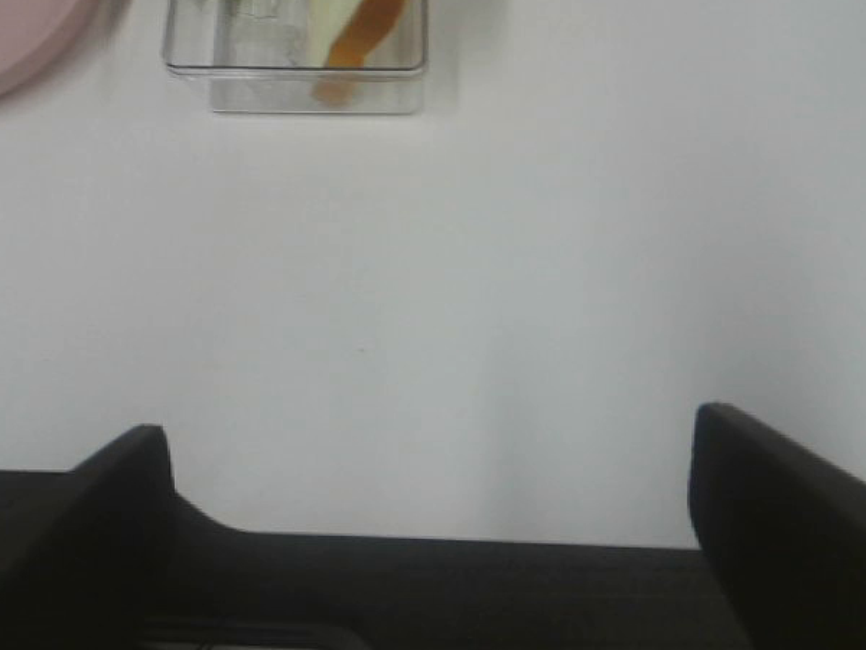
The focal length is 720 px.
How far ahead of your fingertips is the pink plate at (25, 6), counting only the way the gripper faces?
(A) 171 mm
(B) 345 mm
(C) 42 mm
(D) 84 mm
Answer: (B) 345 mm
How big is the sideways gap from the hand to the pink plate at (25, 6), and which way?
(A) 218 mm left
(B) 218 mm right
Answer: (A) 218 mm left
